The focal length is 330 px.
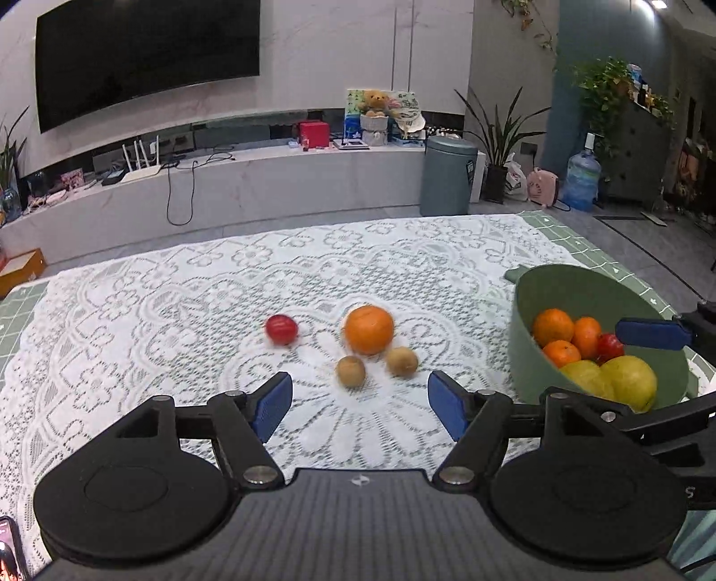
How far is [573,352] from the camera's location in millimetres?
264

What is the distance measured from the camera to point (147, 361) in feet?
0.944

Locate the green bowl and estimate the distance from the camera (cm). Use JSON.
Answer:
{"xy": [582, 286], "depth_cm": 30.8}

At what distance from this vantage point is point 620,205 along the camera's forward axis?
7.443 ft

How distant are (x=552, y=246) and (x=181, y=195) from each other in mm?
1442

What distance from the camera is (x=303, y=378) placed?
0.944 feet

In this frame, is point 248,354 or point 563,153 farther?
point 563,153

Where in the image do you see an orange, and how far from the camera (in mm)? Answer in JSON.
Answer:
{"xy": [369, 330], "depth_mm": 296}

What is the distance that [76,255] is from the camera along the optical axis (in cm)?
124.1

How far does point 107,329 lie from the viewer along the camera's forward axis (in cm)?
32.0

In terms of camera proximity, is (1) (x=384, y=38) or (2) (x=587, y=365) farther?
(1) (x=384, y=38)

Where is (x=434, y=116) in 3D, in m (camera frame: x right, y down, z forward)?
(0.434, -1.060, 1.705)

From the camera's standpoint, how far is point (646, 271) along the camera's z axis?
1.353 meters

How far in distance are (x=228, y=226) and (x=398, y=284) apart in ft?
4.220

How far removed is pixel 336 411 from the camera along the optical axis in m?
0.261

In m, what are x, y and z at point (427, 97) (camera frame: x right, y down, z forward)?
(0.383, -1.140, 1.623)

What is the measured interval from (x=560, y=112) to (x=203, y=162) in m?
2.378

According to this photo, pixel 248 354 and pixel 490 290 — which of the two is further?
pixel 490 290

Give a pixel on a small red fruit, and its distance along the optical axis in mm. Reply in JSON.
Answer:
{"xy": [281, 330], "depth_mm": 310}

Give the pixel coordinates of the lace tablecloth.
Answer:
(179, 313)

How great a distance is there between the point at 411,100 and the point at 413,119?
11.9cm
